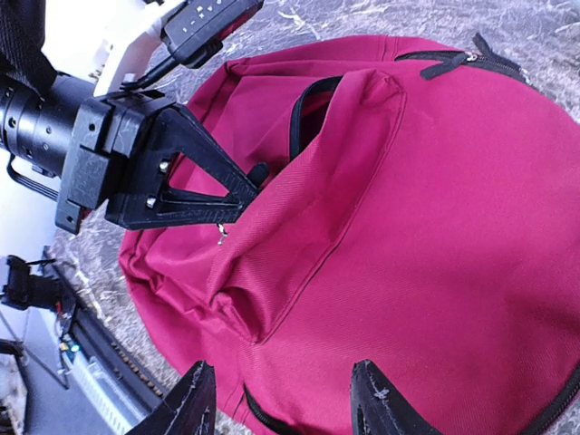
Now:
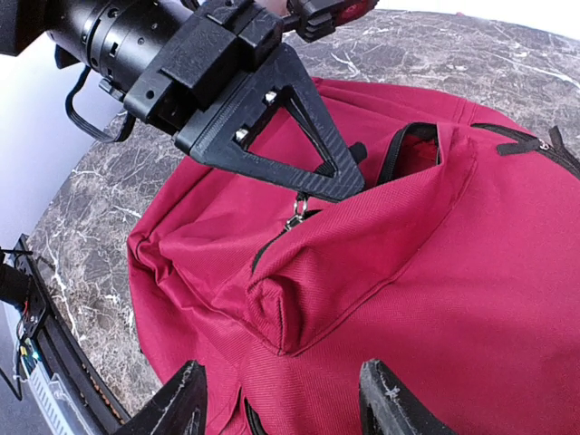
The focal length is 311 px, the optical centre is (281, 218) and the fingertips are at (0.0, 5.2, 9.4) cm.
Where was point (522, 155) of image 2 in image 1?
[449, 73]
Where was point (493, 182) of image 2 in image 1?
[424, 110]
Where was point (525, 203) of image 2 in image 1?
[460, 121]
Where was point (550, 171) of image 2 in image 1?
[482, 81]
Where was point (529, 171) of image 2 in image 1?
[460, 87]
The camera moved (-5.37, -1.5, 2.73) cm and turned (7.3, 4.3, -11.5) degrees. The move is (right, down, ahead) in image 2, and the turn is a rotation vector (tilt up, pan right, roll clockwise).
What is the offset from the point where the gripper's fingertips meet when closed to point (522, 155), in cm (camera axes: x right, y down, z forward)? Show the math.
Same point in image 1: (449, 73)
Lens distortion: too large to triangulate
Estimated depth ≈ 19.4 cm
Right of the camera ≈ 19.4 cm
Down from the camera ≈ -5.0 cm
Offset = (right, down, depth) - fingertips = (19.4, -5.0, 19.4) - (0.0, 5.2, 9.4) = (19.4, -10.2, 10.0) cm
Is that point where the fingertips would close? no
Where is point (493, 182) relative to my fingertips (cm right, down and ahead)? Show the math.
Same point in image 1: (424, 110)
Lens distortion: too large to triangulate
Estimated depth ≈ 19.2 cm
Right of the camera ≈ 15.7 cm
Down from the camera ≈ -2.6 cm
Offset = (right, down, depth) - fingertips = (15.7, -2.6, 19.2) - (0.0, 5.2, 9.4) = (15.7, -7.8, 9.8) cm
Is that point where the fingertips would close? no
